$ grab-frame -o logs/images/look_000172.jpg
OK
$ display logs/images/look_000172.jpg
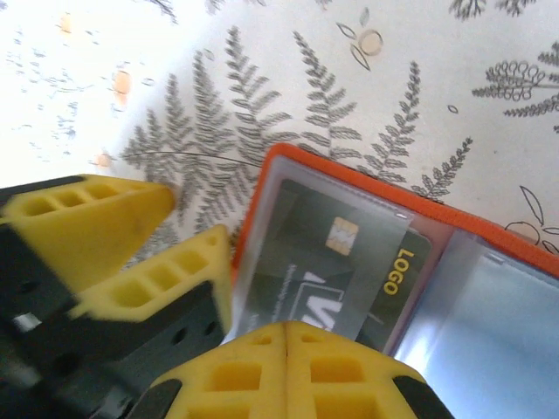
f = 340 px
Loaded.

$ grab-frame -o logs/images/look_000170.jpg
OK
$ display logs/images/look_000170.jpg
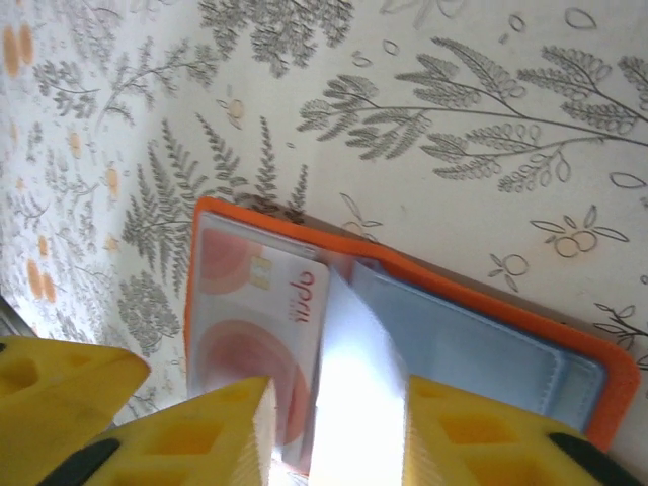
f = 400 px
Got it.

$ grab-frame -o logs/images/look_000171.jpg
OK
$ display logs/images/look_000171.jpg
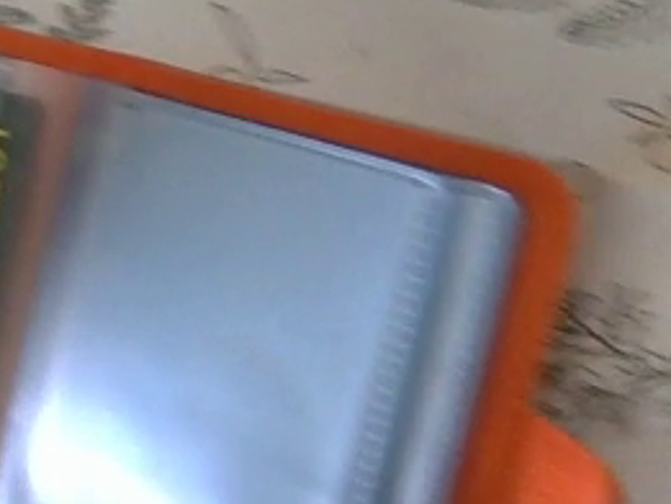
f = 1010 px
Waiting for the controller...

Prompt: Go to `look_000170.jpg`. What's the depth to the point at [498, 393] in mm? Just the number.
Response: 104

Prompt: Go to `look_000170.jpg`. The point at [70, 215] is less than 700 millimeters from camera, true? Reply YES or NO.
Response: YES

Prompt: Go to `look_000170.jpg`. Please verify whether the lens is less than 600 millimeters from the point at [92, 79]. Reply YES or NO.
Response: YES

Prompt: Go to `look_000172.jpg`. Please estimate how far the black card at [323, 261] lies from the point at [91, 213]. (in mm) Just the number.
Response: 90

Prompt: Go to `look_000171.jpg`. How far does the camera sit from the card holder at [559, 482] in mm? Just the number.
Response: 142

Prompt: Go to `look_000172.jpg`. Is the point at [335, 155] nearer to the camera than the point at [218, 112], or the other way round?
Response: point at [335, 155]

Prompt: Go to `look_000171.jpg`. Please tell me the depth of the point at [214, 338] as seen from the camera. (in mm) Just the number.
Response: 141

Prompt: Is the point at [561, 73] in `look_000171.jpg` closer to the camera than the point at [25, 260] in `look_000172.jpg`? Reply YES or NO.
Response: NO

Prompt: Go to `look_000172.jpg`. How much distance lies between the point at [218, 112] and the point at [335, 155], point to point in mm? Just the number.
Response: 56

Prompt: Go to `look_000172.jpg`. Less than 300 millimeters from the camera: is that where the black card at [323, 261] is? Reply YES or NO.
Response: YES

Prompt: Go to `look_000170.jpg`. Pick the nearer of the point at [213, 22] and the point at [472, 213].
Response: point at [472, 213]

